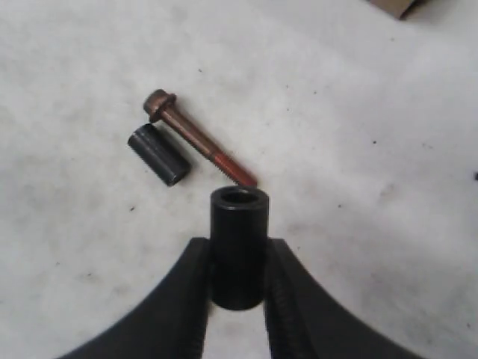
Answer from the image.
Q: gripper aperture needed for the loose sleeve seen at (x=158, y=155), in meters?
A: about 0.017 meters
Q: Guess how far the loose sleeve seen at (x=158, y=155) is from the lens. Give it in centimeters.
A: about 18.7 centimeters
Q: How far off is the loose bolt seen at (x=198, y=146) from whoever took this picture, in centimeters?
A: about 18.7 centimeters
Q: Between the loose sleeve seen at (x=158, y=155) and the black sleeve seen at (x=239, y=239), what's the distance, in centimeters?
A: about 9.5 centimeters
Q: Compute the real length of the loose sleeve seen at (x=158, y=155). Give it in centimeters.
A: about 3.4 centimeters
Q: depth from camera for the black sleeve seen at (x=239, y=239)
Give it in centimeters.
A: about 10.5 centimeters
